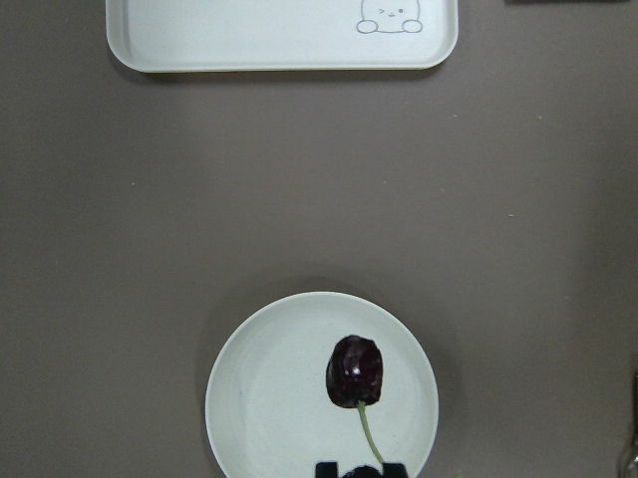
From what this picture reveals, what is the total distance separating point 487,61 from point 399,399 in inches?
12.50

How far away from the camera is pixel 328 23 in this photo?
0.411 m

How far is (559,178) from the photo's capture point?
1.391 feet

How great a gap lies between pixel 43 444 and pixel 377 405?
0.981ft

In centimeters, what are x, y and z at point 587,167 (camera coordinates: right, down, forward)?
(24.7, -6.4, 42.5)

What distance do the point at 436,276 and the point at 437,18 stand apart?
233mm

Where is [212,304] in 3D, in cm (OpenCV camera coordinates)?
(-9.6, 6.0, 41.2)

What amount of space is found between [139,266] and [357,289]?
0.643 ft

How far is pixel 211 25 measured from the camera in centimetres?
40.8

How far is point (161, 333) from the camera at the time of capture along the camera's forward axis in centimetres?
41.1

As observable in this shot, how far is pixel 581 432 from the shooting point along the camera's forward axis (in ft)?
1.399

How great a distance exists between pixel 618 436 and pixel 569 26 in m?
0.384

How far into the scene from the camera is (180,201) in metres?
0.411

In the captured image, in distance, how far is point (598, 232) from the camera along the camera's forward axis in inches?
16.77

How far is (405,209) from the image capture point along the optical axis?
1.372ft

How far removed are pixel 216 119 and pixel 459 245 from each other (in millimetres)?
247

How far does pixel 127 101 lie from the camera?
16.07 inches

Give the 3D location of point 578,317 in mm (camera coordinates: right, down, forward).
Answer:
(239, 74, 426)
